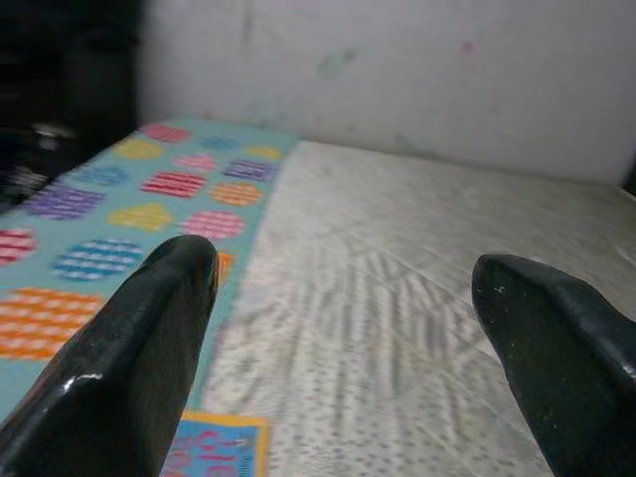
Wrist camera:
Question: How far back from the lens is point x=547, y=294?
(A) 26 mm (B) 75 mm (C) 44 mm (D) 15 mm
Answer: (B) 75 mm

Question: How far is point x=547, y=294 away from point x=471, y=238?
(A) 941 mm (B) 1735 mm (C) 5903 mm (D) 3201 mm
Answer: (A) 941 mm

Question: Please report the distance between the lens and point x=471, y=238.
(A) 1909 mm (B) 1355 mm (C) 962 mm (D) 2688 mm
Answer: (C) 962 mm

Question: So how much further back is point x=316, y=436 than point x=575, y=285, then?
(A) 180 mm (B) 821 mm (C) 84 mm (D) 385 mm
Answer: (D) 385 mm

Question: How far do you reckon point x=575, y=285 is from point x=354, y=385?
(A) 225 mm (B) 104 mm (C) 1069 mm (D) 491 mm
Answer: (D) 491 mm

